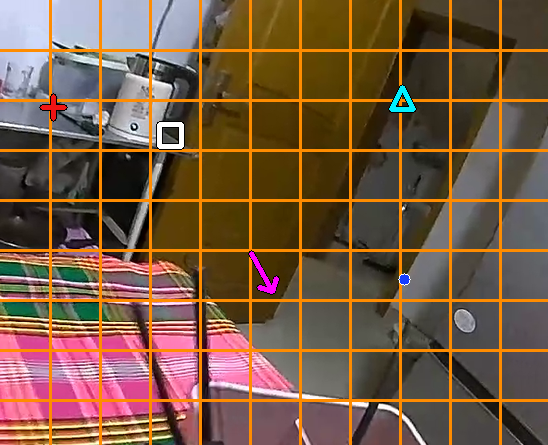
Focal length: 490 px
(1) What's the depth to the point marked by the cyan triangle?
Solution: Around 3.61 meters.
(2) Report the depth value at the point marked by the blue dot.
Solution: I'd estimate 3.10 meters.
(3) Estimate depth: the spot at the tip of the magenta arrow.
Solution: Estimated at 2.20 meters.
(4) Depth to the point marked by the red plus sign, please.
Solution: 1.37 meters.
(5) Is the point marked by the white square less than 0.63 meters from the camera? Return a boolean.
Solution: False
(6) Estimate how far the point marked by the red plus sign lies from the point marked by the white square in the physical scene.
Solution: roughly 0.37 meters
